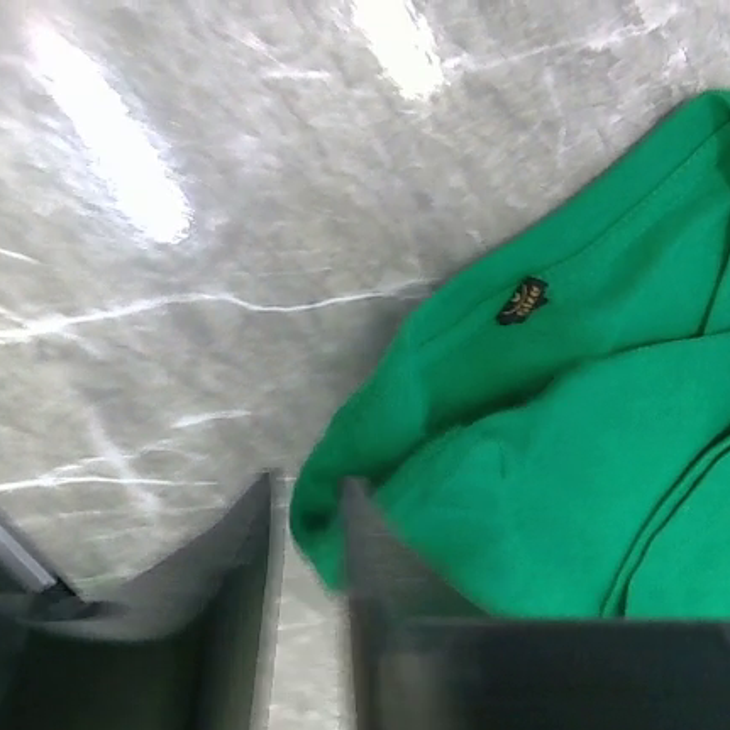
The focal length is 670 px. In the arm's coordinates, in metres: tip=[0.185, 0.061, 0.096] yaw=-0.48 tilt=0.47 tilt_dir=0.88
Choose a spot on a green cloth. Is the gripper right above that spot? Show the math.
Green cloth: at (647, 447)
Going straight down, the gripper lands at: (293, 357)
Gap right in the image ≈ 0.130 m
Gap up in the image ≈ -0.034 m
Image right, in the arm's axes = (cos(yaw), sin(yaw)) = (cos(-0.48), sin(-0.48)) = (0.887, -0.462)
Image up, in the arm's axes = (-sin(yaw), cos(yaw)) = (0.462, 0.887)
Move = gap right · image right + gap up · image up = 0.130 · (0.887, -0.462) + (-0.034) · (0.462, 0.887) = (0.100, -0.090) m
Goal = tip + move = (0.185, 0.061) + (0.100, -0.090) = (0.285, -0.029) m
Distance to move = √(0.100² + (-0.090)²) = 0.135 m
Lined up (within 0.02 m)? 0.135 ≥ 0.02, so no
